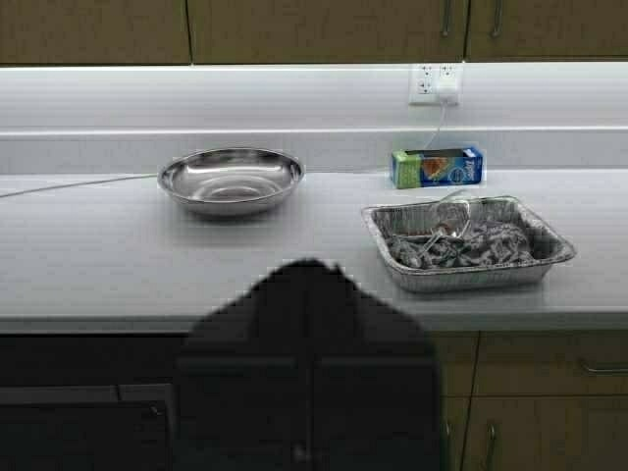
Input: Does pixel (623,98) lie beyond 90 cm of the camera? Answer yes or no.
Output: yes
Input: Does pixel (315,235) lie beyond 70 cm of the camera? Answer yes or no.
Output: yes
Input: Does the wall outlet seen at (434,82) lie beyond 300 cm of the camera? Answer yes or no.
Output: no
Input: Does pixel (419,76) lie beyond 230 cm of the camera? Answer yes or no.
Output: no
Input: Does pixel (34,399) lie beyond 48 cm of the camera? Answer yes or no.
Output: yes
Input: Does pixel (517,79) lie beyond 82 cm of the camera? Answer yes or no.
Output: yes
